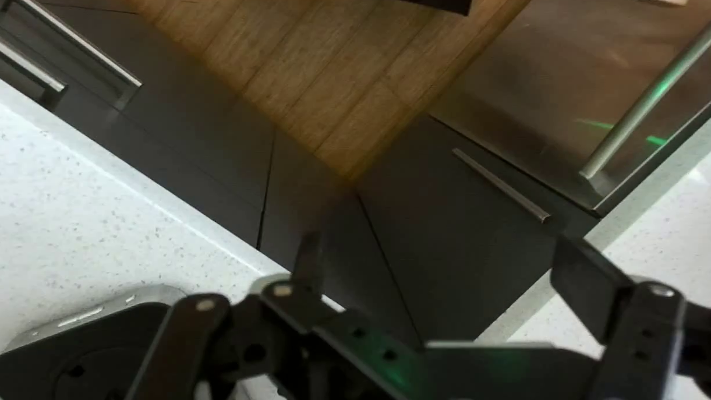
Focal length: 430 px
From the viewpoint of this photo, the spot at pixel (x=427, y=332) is 0.603 m away.
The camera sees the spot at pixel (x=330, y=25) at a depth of 1.164 m.
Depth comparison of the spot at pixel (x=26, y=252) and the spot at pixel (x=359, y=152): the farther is the spot at pixel (x=359, y=152).
